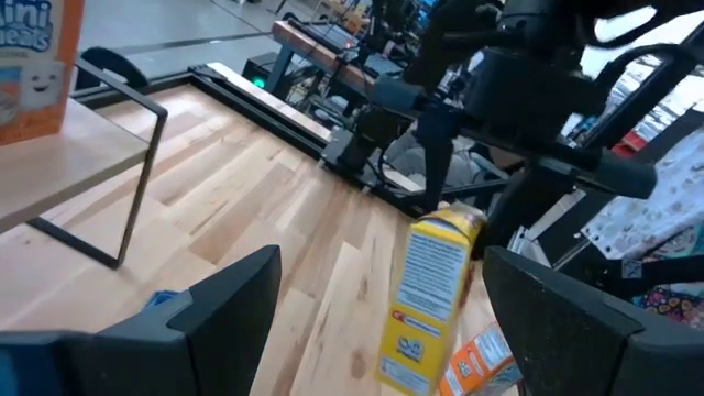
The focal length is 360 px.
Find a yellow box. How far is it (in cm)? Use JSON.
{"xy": [436, 271], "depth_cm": 22.3}
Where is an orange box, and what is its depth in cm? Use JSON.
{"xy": [40, 22], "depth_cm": 18.3}
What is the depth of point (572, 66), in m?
0.215
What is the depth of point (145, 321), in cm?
6.1
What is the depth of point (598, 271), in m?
0.775
